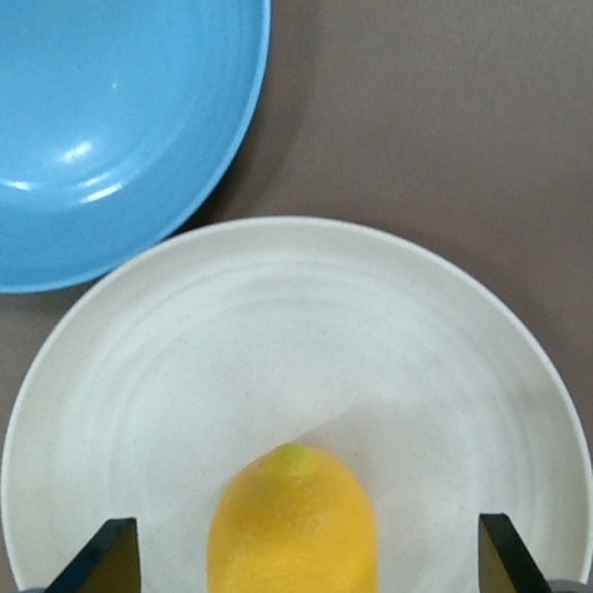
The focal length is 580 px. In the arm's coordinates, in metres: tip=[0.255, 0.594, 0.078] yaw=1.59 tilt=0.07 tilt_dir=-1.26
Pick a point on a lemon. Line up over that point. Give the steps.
Lemon: pixel (295, 555)
Where the gripper would land: (322, 472)
Error right in the picture ~ -0.007 m
Error up in the picture ~ -0.020 m
Picture right, in the arm's axes = (cos(yaw), sin(yaw)) = (cos(1.59), sin(1.59)) = (-0.019, 1.000)
Picture up, in the arm's axes = (-sin(yaw), cos(yaw)) = (-1.000, -0.019)
Move = error right * picture right + error up * picture up = -0.007 * (-0.019, 1.000) + (-0.020) * (-1.000, -0.019) = (0.020, -0.007) m
Goal = tip + move = (0.255, 0.594) + (0.020, -0.007) = (0.275, 0.587) m
Length of the move = sqrt(0.020**2 + (-0.007)**2) = 0.021 m
Lined up before moving (within 0.02 m)? 0.021 >= 0.02, so no
